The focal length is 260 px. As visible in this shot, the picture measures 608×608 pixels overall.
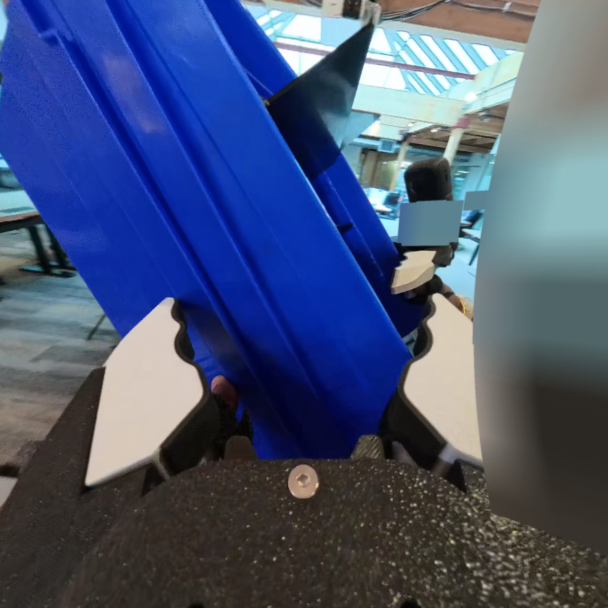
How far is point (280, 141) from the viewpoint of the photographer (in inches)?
3.60

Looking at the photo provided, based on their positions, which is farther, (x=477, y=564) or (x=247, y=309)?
(x=247, y=309)

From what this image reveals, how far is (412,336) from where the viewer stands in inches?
12.87

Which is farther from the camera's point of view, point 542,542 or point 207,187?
point 207,187

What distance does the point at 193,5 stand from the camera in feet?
0.288

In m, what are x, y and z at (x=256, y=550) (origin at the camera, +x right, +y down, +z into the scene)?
(-0.008, 0.040, 0.042)

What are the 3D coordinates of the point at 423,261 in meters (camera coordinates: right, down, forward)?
(0.112, -0.040, 0.241)

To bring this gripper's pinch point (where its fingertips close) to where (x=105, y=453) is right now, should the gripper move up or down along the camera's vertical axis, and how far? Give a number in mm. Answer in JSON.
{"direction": "down", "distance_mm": 43}

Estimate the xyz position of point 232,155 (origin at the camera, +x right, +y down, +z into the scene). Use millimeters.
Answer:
(-27, -56, 96)

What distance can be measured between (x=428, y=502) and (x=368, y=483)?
11 mm

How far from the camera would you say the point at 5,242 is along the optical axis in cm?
337.8

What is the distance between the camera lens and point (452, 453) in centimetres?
5.8

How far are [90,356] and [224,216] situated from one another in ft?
7.914

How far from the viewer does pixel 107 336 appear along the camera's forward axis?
82.76 inches

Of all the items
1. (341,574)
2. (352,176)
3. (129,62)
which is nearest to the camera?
(341,574)

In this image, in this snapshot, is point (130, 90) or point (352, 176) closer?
point (130, 90)

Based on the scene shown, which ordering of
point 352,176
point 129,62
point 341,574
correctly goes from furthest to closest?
point 352,176 → point 129,62 → point 341,574

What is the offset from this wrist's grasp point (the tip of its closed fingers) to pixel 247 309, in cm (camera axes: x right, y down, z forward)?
(-2.5, 1.1, -3.3)

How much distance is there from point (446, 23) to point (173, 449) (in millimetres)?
4401

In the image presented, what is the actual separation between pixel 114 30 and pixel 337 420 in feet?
0.581

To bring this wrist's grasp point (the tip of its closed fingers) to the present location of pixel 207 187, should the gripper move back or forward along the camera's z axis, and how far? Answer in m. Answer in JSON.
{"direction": "back", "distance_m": 0.043}

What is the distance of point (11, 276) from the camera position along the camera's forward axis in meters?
2.702

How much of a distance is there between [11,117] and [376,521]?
0.216 m

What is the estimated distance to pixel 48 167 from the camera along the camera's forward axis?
0.127 m

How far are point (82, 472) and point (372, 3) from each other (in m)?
3.601

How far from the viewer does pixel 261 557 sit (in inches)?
1.61

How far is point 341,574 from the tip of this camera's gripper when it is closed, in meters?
0.117
